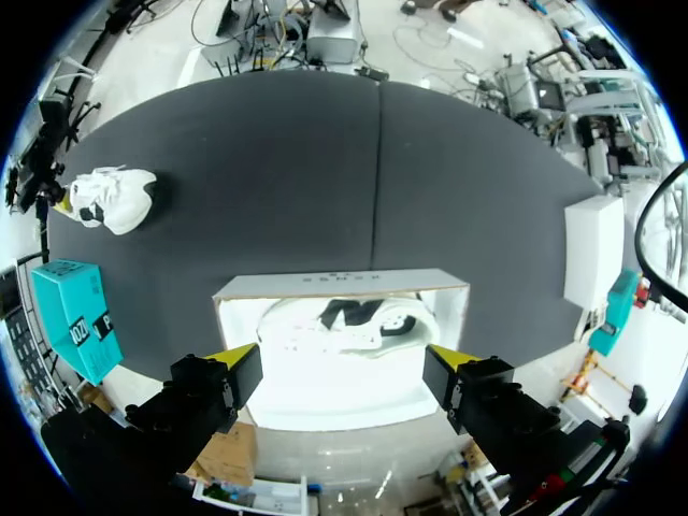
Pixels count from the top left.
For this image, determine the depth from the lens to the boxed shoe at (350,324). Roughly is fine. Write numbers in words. thirty-two centimetres
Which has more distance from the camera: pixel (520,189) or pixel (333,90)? pixel (520,189)
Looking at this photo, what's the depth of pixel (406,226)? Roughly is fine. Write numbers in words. thirty-eight centimetres
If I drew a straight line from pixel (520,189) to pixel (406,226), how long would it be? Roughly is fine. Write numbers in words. thirty-two centimetres
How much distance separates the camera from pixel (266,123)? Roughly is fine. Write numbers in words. thirty-two centimetres
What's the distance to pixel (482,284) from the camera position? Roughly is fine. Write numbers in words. forty-three centimetres
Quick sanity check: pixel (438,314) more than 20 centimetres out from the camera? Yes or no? yes
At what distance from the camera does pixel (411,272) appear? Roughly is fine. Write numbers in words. thirty-eight centimetres
